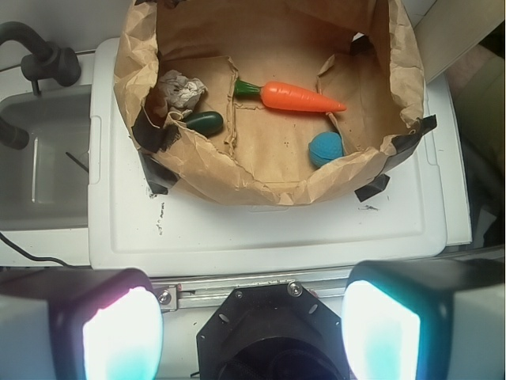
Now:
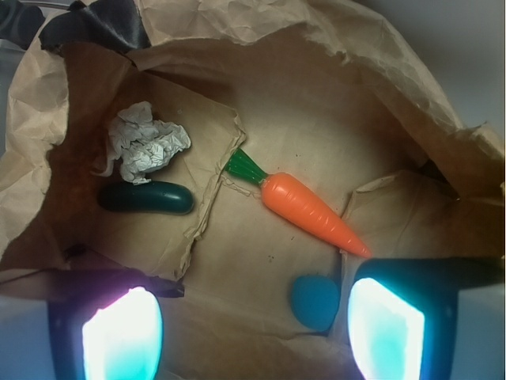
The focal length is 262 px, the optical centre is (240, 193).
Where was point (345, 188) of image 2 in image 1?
[311, 83]
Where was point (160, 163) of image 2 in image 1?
[193, 101]
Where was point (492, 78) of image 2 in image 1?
out of view
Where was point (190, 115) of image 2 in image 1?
[200, 75]
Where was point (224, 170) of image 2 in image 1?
[234, 97]
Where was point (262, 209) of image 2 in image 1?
[267, 114]
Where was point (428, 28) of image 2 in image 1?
out of view
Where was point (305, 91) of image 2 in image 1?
[263, 35]
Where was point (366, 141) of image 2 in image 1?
[311, 51]
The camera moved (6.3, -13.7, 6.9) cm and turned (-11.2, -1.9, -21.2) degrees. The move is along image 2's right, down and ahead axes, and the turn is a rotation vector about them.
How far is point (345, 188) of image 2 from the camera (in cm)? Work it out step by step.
In image 1: (311, 83)
Lens distortion: small
Corrected for the turn = (311, 83) rotated by (11.2, 1.9, 21.2) degrees = (377, 56)
Parallax in y = 56 - 188 = -132 px
Pixels from centre = 56 - 193 = -137 px
Depth = (focal length × move down - pixels from centre × move ahead) / parallax = (262 × (-13.7) - (-137) × 6.9) / (-132) = (-3589.4 - (-945.3)) / (-132) = -2644.1 / (-132) = 20.0 cm
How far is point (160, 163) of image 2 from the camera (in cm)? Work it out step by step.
In image 1: (193, 101)
Lens distortion: small
Corrected for the turn = (193, 101) rotated by (11.2, 1.9, 21.2) degrees = (247, 29)
Parallax in y = 29 - 163 = -134 px
Pixels from centre = 29 - 193 = -164 px
Depth = (focal length × move down - pixels from centre × move ahead) / parallax = (262 × (-13.7) - (-164) × 6.9) / (-134) = (-3589.4 - (-1131.6)) / (-134) = -2457.8 / (-134) = 18.3 cm
